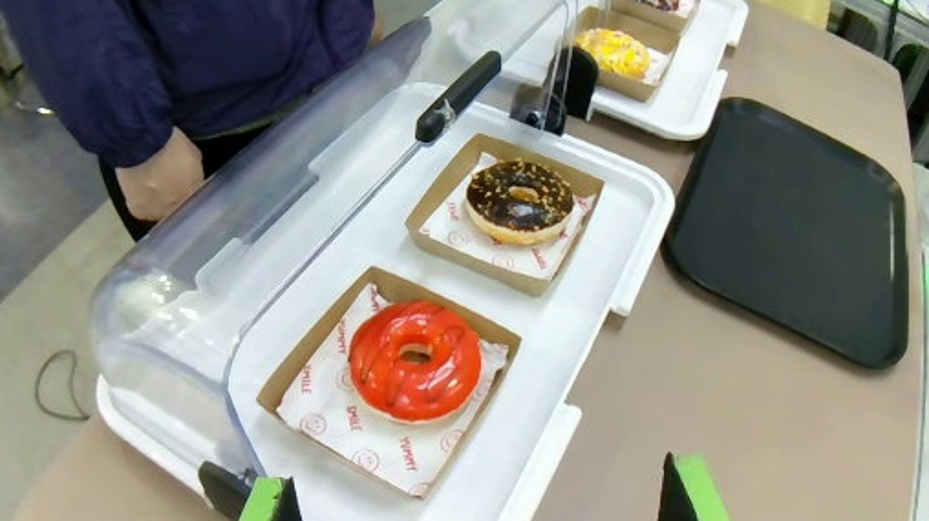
need width of the red donut at pixel <416, 361>
Roughly is fine. Answer in a sentence.
Answer:
The true width of the red donut at pixel <416, 361> is 4 in.
I'm about to grab the chocolate donut at pixel <522, 202>. How wide is it? Roughly is fine. Answer in a sentence.
Answer:
Edge to edge, the chocolate donut at pixel <522, 202> spans 4 in.
I'd like the distance from the camera to the red donut at pixel <416, 361>. Roughly is fine. Answer in a sentence.
Answer:
The camera sees the red donut at pixel <416, 361> at a depth of 18 in.
